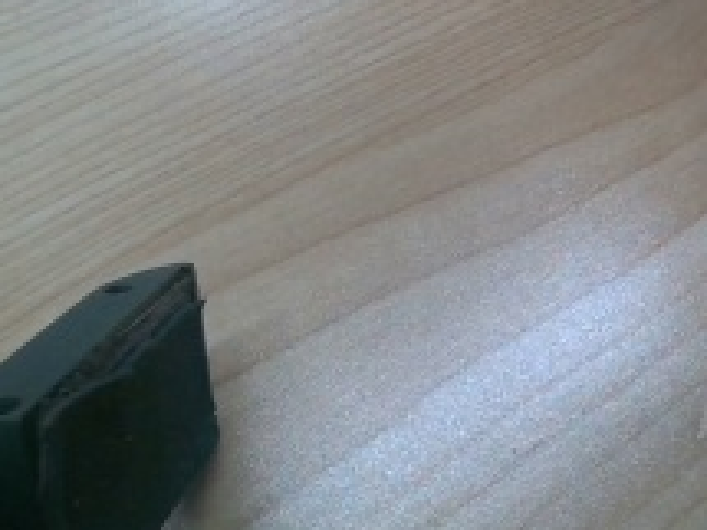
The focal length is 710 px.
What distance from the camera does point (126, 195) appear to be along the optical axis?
122mm

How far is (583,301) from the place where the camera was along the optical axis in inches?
4.15

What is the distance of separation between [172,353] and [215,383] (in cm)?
2.4

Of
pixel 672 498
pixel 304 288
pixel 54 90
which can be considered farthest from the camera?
pixel 54 90

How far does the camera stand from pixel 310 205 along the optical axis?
0.118m

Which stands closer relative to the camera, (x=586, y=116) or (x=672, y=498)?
(x=672, y=498)

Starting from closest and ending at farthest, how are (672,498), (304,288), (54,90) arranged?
1. (672,498)
2. (304,288)
3. (54,90)

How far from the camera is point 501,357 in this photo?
10.3cm

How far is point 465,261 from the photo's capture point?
0.363ft

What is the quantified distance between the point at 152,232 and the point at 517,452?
0.066 metres

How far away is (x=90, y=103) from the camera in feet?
0.434

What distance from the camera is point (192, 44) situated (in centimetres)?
13.7

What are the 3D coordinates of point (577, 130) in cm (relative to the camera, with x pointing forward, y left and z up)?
(12.1, -3.9, 2.3)

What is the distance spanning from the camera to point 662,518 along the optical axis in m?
0.089

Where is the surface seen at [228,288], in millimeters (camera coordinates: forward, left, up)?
(112, 19, -4)

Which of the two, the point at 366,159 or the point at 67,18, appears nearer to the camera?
the point at 366,159

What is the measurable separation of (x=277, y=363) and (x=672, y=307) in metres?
0.060

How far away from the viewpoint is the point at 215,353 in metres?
0.107

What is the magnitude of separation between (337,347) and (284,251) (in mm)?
18

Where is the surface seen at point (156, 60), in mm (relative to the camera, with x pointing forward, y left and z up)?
(136, 34, 36)

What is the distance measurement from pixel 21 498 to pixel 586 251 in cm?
8.3

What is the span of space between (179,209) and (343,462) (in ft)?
0.163
